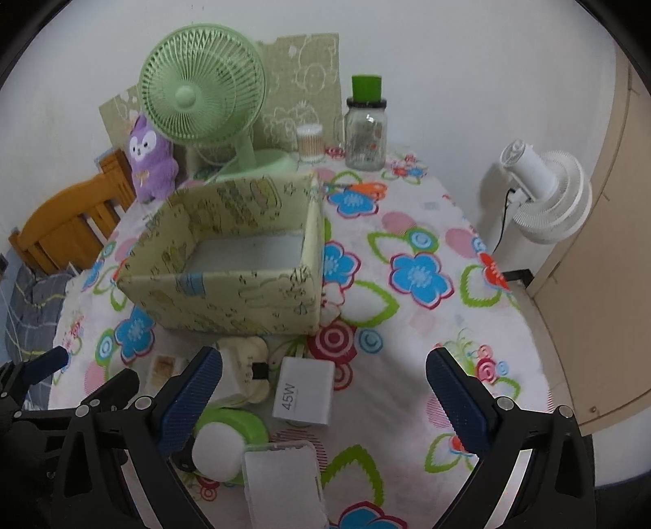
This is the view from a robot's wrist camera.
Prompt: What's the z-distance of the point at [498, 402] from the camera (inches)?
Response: Looks like 2.4 in.

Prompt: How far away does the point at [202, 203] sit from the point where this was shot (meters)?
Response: Approximately 0.292 m.

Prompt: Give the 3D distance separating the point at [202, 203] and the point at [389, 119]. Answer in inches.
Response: That's roughly 18.4 in.

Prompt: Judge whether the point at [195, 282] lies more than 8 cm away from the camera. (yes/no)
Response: yes

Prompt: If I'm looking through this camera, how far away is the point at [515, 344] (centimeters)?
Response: The camera is 21.8 cm from the point at [515, 344].

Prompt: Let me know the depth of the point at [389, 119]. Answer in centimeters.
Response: Maybe 49.3 cm.

